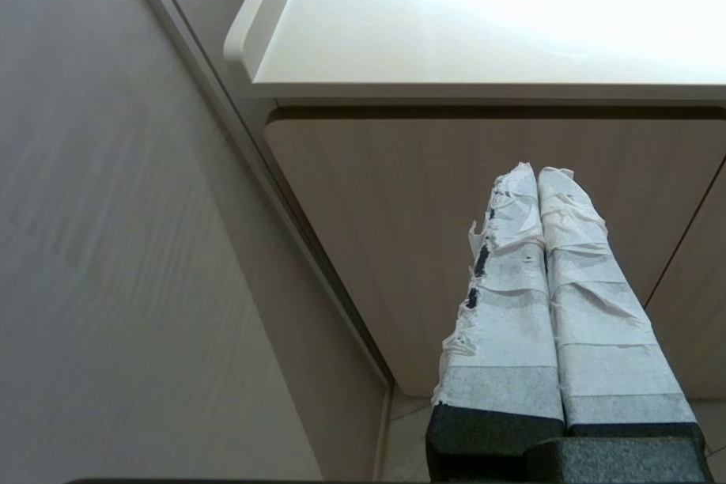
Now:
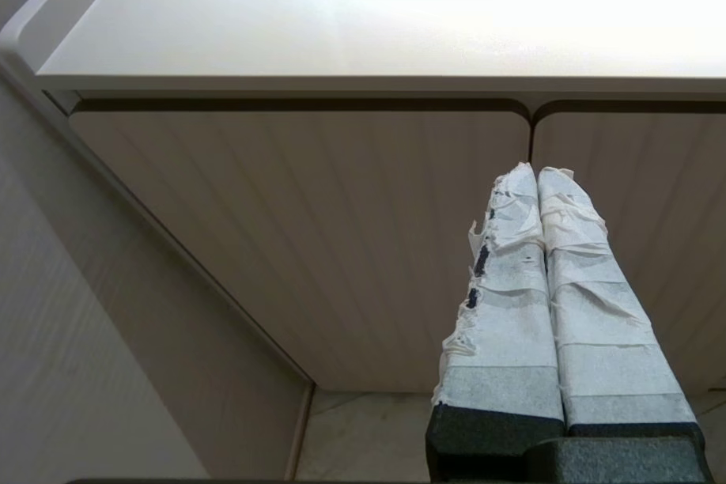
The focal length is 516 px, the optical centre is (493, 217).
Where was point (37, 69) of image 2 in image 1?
[253, 78]
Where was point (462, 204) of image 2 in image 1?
[630, 211]
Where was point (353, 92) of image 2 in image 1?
[566, 100]
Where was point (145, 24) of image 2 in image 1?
[345, 31]
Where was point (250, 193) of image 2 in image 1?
[418, 201]
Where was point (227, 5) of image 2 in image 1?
[421, 12]
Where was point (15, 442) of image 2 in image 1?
[207, 454]
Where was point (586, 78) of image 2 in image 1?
out of view
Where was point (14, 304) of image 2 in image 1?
[205, 315]
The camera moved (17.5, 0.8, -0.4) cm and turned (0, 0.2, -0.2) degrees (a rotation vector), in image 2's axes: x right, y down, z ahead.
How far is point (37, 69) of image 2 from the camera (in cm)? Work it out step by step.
Same point in image 1: (253, 78)
Lens distortion: small
With the camera's turn undone = (253, 78) rotated by (0, -0.2, 0.2) degrees = (251, 77)
Parallax in x = 251 - 37 = 214 px
Pixels from centre = 251 - 493 = -242 px
Depth = (focal length * move right - pixels from centre * move ahead) / parallax = (516 * 17.5 - (-242) * (-0.4)) / 214 = (9030 - 96.8) / 214 = 8933.2 / 214 = 41.7 cm
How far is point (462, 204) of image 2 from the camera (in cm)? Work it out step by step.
Same point in image 1: (630, 211)
Lens distortion: small
With the camera's turn undone = (630, 211) rotated by (0, -0.2, 0.2) degrees = (628, 211)
Parallax in x = 628 - 462 = 166 px
Pixels from centre = 628 - 493 = 135 px
Depth = (focal length * move right - pixels from centre * move ahead) / parallax = (516 * 17.5 - 135 * (-0.4)) / 166 = (9030 - (-54)) / 166 = 9084 / 166 = 54.7 cm
